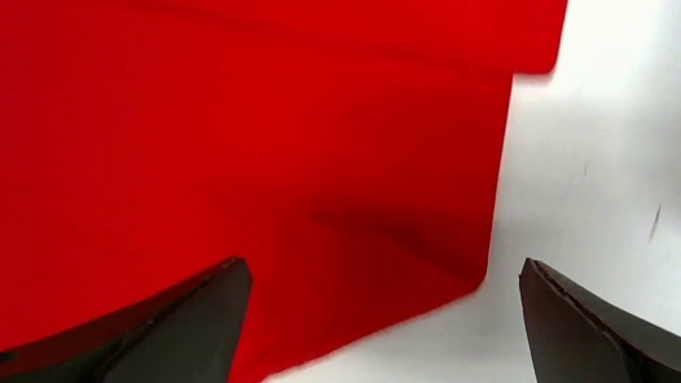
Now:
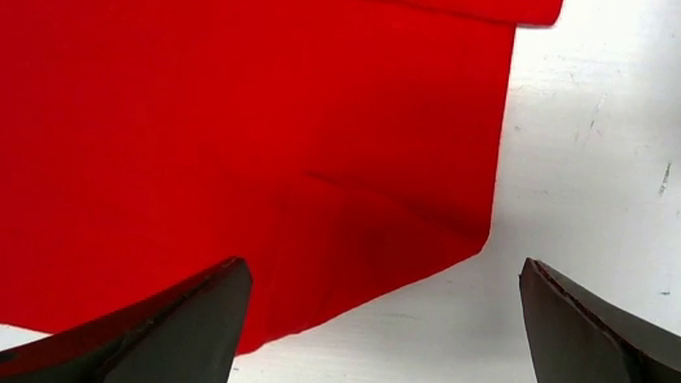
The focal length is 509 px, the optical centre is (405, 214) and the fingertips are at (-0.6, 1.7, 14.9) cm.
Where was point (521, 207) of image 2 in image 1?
[516, 248]
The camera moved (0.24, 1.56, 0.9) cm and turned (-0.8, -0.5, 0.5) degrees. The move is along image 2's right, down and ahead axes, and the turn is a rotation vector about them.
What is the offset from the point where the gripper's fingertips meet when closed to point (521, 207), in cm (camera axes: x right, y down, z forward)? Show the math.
Match in image 1: (516, 248)
Lens distortion: small
Corrected for the turn = (516, 248) rotated by (0.8, 0.5, -0.5) degrees = (521, 240)
Parallax in y = 240 − 207 = 33 px
Pixels from centre = 240 − 214 = 26 px
Depth = (focal length × move down − pixels from centre × move ahead) / parallax = (509 × 1.56 − 26 × 0.9) / 33 = (794.04 − 23.4) / 33 = 770.64 / 33 = 23.4 cm
Right of the camera = (x − centre x) × depth / focal length = (521 − 405) × 23.4 / 509 = 5.3 cm
Down from the camera = (y − centre y) × depth / focal length = (207 − 214) × 23.4 / 509 = -0.3 cm
From the fingertips = (right, down, depth) − fingertips = (5.3, -0.3, 23.4) − (-0.6, 1.7, 14.9) = (5.9, -2.0, 8.5) cm
Is that point where the fingertips would close? no
